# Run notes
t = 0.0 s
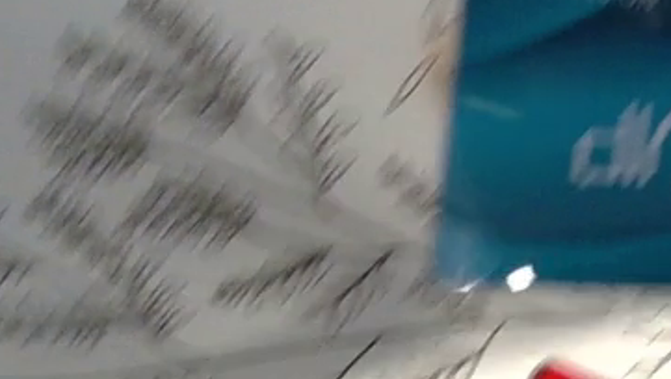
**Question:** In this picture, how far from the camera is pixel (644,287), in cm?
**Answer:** 13.0 cm

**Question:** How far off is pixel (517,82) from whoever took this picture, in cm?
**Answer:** 11.9 cm

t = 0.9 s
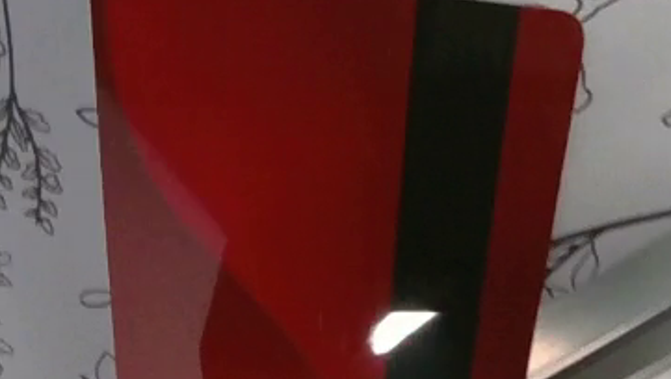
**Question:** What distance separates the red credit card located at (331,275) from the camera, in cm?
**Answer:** 10.0 cm

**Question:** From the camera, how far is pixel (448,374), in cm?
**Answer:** 10.1 cm

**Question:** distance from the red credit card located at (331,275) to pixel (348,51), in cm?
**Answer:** 2.7 cm

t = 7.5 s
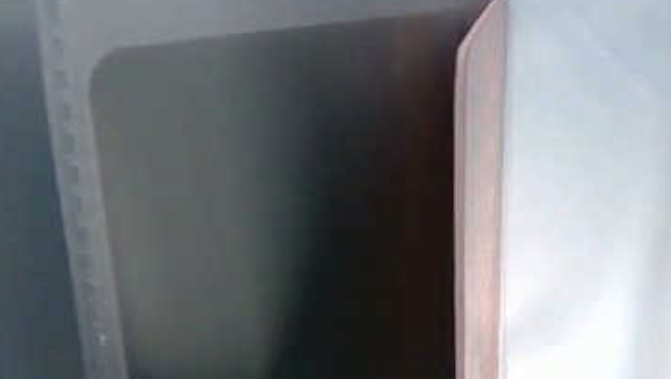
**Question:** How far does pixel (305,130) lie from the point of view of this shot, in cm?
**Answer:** 9.9 cm

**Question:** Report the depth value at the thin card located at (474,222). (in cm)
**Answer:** 10.9 cm

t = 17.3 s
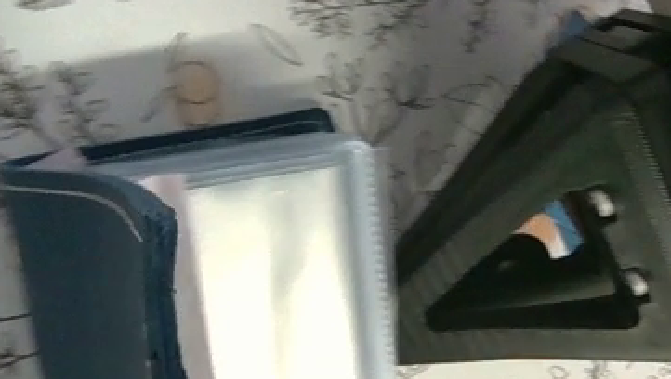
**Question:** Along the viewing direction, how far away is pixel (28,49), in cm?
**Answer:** 15.8 cm

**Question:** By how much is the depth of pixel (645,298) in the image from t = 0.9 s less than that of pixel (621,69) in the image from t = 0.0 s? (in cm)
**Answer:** 2.8 cm

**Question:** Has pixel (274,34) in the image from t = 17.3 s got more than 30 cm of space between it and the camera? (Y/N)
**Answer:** N

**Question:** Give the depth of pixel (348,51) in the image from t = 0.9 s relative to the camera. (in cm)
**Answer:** 9.0 cm

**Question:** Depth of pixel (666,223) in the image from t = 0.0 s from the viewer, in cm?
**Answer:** 12.7 cm

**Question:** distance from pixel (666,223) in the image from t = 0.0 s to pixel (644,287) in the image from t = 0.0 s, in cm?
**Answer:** 1.1 cm

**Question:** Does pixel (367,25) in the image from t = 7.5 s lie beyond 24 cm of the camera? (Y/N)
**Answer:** N

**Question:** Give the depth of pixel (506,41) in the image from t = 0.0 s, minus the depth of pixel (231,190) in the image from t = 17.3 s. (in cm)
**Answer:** -3.5 cm

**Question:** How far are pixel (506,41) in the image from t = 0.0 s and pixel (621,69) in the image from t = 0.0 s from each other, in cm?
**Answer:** 1.9 cm

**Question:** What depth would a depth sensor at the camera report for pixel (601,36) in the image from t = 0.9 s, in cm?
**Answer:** 8.4 cm

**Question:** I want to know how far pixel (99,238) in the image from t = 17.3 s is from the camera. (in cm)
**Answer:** 13.0 cm

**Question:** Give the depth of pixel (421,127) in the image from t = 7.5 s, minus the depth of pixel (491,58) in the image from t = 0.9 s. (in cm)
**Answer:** 2.2 cm

